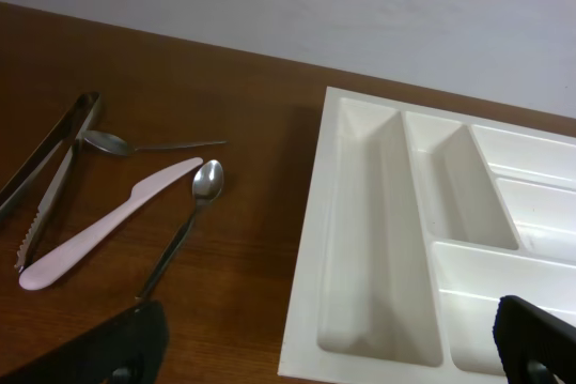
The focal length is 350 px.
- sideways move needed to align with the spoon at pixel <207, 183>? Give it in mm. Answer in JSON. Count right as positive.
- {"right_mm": -111}
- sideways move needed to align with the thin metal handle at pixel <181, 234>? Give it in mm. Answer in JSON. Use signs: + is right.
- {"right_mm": -123}
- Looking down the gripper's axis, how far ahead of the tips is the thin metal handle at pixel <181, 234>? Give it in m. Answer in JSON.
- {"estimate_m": 0.164}
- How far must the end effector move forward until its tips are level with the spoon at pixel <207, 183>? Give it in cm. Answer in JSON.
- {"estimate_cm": 20.8}
